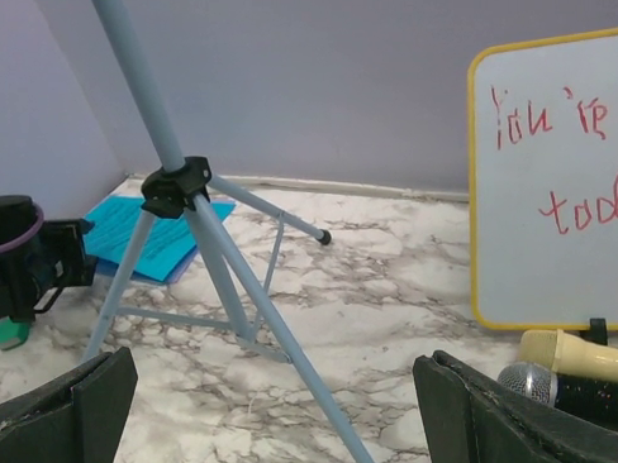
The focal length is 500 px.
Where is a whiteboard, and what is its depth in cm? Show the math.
Location: (583, 181)
Opposite edges: (581, 34), (581, 328)
Size in pixels = 328 - 34 = 294 px
Real size ≈ 27.6 cm
Distance = focal length · real size / size in pixels = 500 · 27.6 / 294 = 46.9 cm
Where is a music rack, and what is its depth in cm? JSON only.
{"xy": [177, 181], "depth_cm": 39.4}
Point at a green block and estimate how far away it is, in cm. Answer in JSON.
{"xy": [10, 333], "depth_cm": 68.9}
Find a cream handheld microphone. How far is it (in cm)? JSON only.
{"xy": [608, 371], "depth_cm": 43.6}
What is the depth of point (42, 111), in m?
0.88
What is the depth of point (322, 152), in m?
0.81
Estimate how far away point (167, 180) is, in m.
0.40
